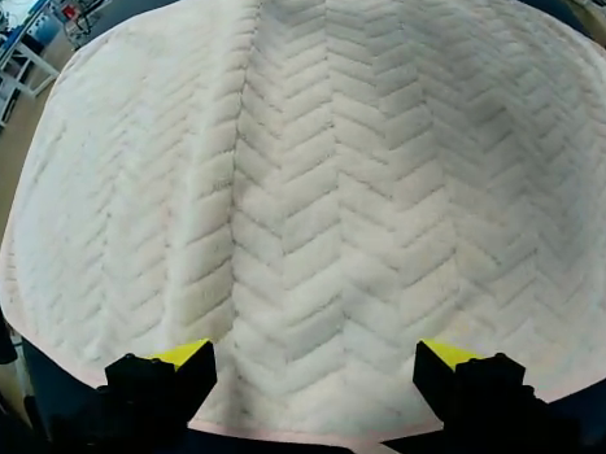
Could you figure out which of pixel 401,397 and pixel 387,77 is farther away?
Pixel 387,77

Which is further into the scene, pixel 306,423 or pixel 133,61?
Pixel 133,61

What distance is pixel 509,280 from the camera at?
10.5 cm

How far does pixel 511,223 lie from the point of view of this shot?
10.9 cm

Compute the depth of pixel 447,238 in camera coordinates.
11.3 cm

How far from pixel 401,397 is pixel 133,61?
28.7 cm

